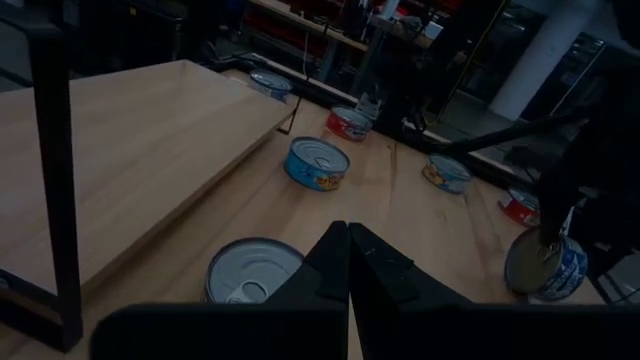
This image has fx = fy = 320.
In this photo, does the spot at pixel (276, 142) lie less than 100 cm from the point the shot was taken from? Yes
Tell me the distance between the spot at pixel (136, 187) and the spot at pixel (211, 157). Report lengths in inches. 3.3 in
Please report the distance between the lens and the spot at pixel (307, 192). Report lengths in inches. 16.2 in
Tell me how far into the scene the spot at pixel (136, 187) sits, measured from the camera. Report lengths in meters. 0.248 m
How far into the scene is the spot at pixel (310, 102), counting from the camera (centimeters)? 70.5 cm
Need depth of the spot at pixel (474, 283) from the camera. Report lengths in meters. 0.379 m
